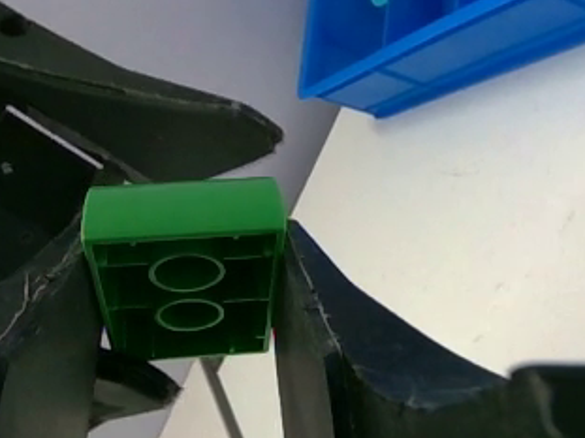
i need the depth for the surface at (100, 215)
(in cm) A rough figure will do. 12 cm
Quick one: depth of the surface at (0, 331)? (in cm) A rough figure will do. 9 cm
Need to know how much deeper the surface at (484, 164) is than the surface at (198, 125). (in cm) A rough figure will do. 39 cm
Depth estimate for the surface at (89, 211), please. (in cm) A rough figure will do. 12 cm
